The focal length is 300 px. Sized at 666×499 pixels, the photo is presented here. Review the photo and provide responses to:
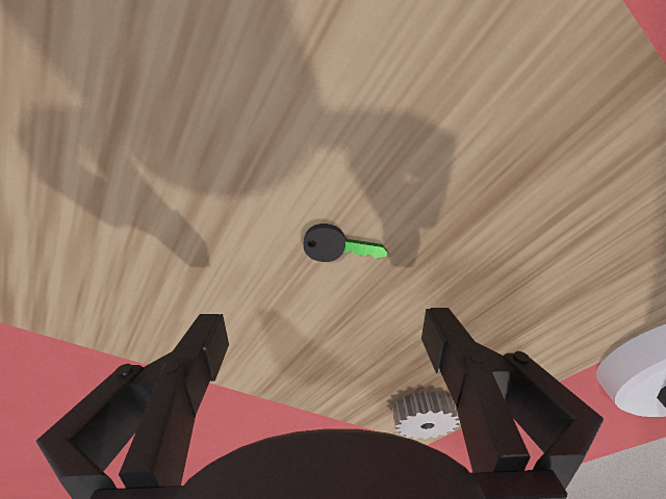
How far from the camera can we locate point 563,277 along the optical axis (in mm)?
153

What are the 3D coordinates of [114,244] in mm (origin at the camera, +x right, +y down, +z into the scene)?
(-100, -2, 136)

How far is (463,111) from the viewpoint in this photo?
0.104 meters

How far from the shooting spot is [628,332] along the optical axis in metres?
0.182

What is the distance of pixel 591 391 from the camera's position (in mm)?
227

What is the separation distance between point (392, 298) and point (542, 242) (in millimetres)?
76

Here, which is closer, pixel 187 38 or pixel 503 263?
pixel 187 38

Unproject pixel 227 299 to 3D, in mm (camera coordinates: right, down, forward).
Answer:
(-57, 27, 159)

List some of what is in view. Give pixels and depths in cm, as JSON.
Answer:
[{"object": "gear", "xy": [425, 412], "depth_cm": 21.2}, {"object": "key", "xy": [336, 244], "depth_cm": 13.4}]

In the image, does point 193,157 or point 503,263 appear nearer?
point 193,157

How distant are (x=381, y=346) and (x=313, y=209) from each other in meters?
0.106

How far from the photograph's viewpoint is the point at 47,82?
0.097m

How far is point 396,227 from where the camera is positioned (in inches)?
5.23

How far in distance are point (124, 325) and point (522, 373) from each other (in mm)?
196

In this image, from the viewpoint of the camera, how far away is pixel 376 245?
0.136 meters

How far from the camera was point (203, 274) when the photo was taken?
5.83 inches

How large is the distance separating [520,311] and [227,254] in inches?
6.41

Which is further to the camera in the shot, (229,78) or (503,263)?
(503,263)
